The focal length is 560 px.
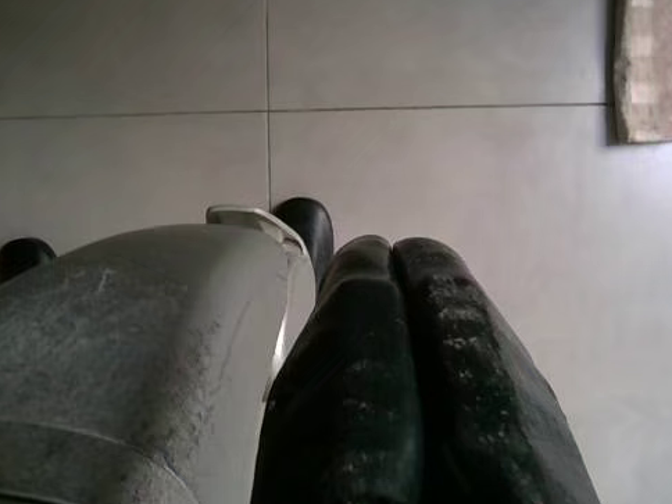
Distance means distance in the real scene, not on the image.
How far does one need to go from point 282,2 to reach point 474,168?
0.28 metres

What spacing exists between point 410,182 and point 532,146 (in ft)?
0.47

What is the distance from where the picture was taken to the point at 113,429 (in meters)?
0.10

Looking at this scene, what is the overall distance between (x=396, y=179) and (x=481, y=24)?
0.641 feet

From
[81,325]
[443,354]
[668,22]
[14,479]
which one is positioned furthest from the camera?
[668,22]

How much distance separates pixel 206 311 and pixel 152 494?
0.05m

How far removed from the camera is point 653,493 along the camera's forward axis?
663 millimetres

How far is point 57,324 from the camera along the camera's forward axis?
0.376ft

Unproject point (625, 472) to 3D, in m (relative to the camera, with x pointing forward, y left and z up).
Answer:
(0.662, -0.341, -0.259)

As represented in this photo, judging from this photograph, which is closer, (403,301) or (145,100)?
(403,301)

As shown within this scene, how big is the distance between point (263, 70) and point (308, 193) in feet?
0.48

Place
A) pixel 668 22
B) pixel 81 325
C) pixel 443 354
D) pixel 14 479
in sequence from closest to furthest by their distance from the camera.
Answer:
pixel 443 354, pixel 14 479, pixel 81 325, pixel 668 22

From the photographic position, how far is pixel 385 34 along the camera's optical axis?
611 mm

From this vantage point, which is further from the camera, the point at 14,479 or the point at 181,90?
the point at 181,90

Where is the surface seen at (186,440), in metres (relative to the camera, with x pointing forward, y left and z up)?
(0.101, 0.026, -0.033)

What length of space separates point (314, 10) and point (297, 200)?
0.695ft

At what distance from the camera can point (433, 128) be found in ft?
2.04

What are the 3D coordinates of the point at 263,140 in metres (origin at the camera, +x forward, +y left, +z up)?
(0.632, 0.082, 0.126)

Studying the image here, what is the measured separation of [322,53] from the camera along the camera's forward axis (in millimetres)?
616

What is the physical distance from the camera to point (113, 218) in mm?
654

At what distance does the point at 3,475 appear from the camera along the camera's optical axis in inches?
3.37

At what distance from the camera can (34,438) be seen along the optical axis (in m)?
0.09

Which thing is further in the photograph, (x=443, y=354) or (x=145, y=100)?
(x=145, y=100)
